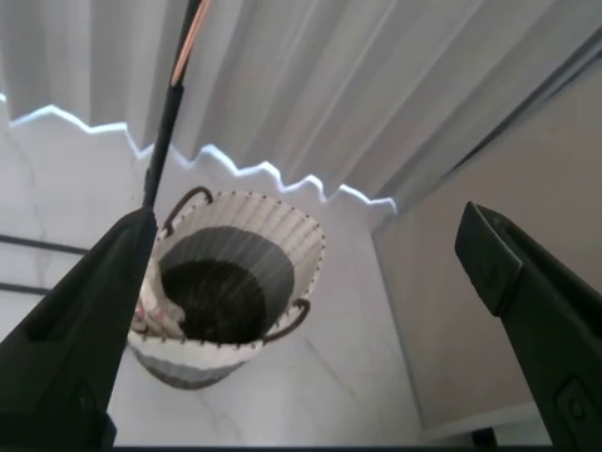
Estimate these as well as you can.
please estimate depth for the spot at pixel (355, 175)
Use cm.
174.7
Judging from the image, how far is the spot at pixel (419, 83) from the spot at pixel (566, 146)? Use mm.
478
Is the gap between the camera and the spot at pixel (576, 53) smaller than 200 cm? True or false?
true
